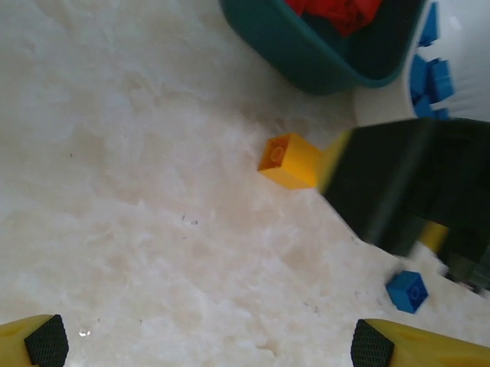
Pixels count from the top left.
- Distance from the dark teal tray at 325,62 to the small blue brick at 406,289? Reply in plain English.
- The small blue brick at 406,289 and the dark teal tray at 325,62 are 243 mm apart.
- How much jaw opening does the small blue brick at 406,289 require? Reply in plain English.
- Edge to edge, the small blue brick at 406,289 spans 36 mm.
